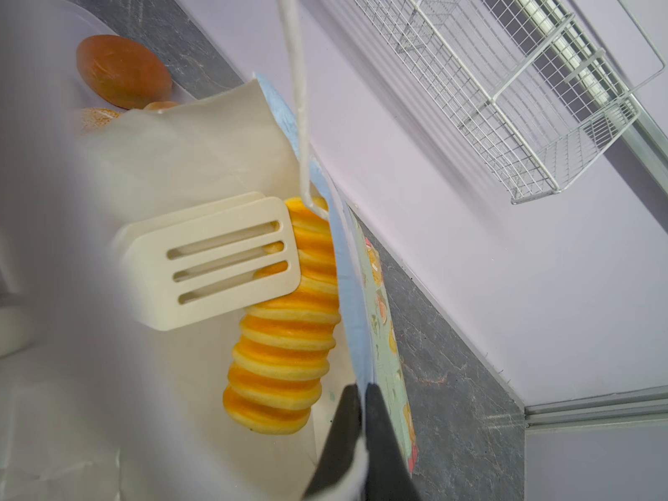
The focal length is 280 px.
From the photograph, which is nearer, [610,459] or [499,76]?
[499,76]

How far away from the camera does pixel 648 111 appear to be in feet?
0.968

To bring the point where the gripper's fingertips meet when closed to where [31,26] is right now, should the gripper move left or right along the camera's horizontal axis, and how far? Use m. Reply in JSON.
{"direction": "left", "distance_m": 0.372}

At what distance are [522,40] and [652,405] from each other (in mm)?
589

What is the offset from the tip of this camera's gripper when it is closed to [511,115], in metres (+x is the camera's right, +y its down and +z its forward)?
(0.251, -0.231, 0.284)

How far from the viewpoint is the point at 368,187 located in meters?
0.547

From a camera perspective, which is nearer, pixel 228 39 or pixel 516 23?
pixel 516 23

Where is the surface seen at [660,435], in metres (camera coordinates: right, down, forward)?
(0.533, 0.284, 0.422)

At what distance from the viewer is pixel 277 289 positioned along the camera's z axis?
0.418 ft

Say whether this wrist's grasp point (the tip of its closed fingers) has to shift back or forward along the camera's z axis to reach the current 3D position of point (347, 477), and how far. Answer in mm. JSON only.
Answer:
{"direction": "back", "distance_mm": 36}

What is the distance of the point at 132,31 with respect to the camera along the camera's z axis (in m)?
0.459

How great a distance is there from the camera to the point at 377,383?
0.096m

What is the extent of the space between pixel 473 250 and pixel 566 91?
261 millimetres

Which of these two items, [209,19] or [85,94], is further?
[209,19]

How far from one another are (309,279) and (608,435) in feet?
2.243

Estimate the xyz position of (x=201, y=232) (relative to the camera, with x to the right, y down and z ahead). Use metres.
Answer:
(-0.056, -0.007, 0.125)

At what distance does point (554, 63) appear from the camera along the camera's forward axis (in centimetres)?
31.8

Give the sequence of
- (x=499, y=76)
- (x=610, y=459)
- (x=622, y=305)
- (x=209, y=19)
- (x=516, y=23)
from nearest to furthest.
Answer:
1. (x=516, y=23)
2. (x=499, y=76)
3. (x=622, y=305)
4. (x=610, y=459)
5. (x=209, y=19)

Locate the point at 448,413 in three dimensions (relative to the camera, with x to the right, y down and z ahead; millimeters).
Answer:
(190, 248, 454)

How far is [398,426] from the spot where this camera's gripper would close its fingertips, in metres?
0.072

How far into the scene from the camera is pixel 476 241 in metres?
0.491

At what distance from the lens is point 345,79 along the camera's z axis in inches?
18.92

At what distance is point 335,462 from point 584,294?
564 millimetres

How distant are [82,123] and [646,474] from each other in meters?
0.891

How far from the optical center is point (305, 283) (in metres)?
0.129

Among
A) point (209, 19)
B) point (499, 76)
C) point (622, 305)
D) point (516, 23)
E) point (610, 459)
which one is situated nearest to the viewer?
point (516, 23)

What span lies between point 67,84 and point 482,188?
57.9 centimetres
